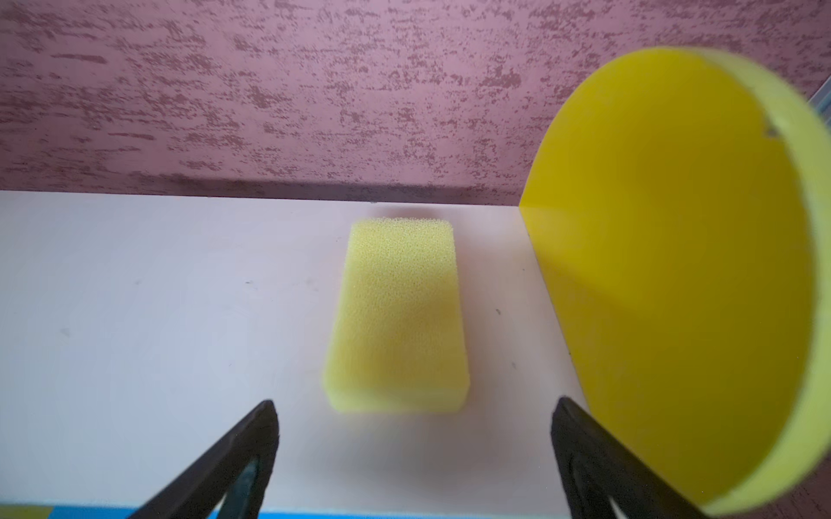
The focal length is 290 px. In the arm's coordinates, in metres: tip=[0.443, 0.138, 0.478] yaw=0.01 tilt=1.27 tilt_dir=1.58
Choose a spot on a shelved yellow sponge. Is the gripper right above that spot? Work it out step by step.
Shelved yellow sponge: at (398, 315)
Where the gripper would land: (408, 465)
Gap right in the picture ≈ -0.004 m
Gap up in the picture ≈ 0.057 m
Picture right, in the arm's axes = (cos(yaw), sin(yaw)) = (cos(0.01), sin(0.01)) = (1.000, 0.010)
Picture up, in the arm's axes = (-sin(yaw), cos(yaw)) = (-0.010, 1.000)
Move = gap right · picture right + gap up · picture up = -0.004 · (1.000, 0.010) + 0.057 · (-0.010, 1.000) = (-0.005, 0.057) m
New position = tip + move = (0.443, 0.138) + (-0.005, 0.057) = (0.438, 0.195) m
Length of the move = √((-0.005)² + 0.057²) = 0.057 m
Lined up (within 0.02 m)? 0.057 ≥ 0.02, so no
